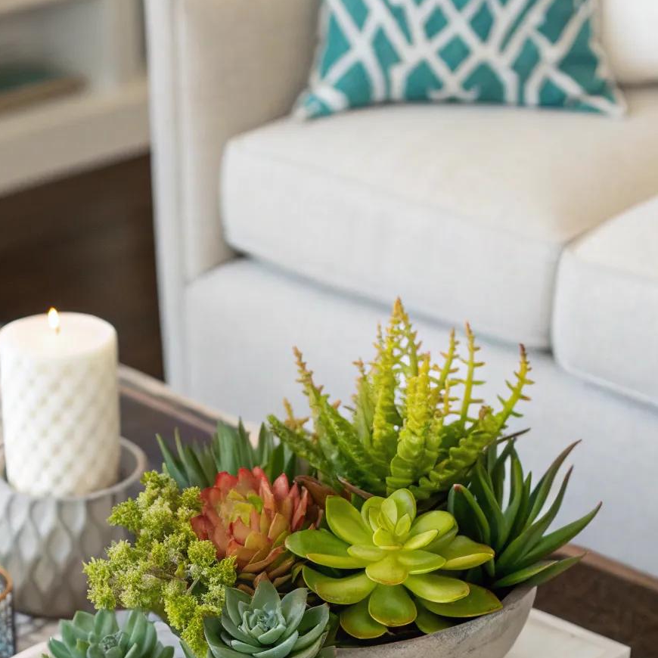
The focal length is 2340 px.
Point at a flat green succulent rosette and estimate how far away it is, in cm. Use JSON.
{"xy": [393, 565], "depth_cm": 127.7}
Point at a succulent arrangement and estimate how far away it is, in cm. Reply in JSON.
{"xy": [343, 521], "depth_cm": 129.5}
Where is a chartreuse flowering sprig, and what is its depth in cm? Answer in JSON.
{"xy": [163, 563], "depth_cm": 127.5}
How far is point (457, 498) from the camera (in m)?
1.328
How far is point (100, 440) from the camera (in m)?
1.571
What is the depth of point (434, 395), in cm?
131.6
